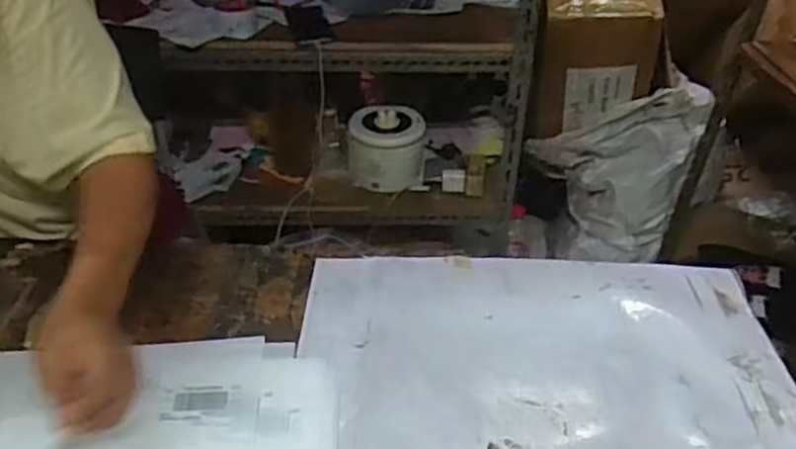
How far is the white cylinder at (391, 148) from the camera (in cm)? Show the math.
Edge pixels: (386, 105), (386, 192)
Physical size ≈ 19.6 cm
Size in pixels = 192 - 105 = 87 px
Focal length ≈ 740 px
Depth = focal length × physical size / size in pixels = 740 × 19.6 / 87 = 166.7 cm
